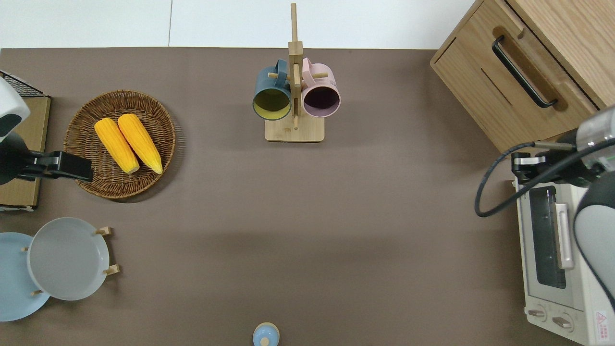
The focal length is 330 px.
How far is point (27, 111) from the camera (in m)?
0.362
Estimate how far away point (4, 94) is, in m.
0.351
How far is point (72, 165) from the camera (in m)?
0.452
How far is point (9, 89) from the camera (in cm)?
35.7
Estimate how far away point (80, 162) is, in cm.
47.5
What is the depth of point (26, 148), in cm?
41.6
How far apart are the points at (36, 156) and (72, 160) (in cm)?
3.9
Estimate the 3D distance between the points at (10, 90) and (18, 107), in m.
0.025
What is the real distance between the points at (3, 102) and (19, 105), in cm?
1.4
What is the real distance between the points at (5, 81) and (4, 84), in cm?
0.6
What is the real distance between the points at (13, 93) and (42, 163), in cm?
10.7
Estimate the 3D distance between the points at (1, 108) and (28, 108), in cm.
2.2
